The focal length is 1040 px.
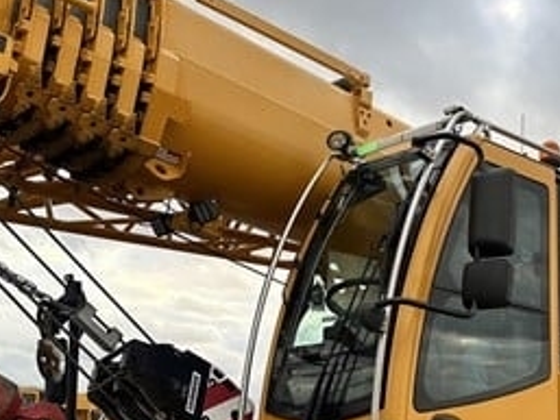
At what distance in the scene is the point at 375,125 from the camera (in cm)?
594

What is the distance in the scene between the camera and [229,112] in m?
5.30

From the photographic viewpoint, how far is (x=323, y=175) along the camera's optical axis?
5479 mm

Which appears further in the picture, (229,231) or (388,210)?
(229,231)

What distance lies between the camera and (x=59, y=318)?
17.3 ft

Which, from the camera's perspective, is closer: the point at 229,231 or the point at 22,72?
the point at 22,72

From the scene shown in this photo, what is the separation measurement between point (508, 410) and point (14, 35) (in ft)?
9.00

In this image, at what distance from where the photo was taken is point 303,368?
483 cm

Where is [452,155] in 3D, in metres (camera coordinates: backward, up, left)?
(-4.72, 0.25, -0.78)

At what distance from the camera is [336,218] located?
5.13 m

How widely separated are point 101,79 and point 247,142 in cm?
83

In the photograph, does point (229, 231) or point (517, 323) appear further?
point (229, 231)

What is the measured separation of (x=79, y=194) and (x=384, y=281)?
1.84 metres

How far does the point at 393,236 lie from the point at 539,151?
39.2 inches

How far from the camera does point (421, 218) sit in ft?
14.9

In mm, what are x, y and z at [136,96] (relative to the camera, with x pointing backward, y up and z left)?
(-4986, 514, 652)

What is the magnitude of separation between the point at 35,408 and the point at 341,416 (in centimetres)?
209

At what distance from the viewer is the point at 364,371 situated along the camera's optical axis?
441 cm

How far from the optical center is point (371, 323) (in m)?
4.42

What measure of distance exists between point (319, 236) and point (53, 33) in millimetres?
1523

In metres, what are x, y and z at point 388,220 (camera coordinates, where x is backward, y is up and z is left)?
(-4.83, -0.05, -0.51)
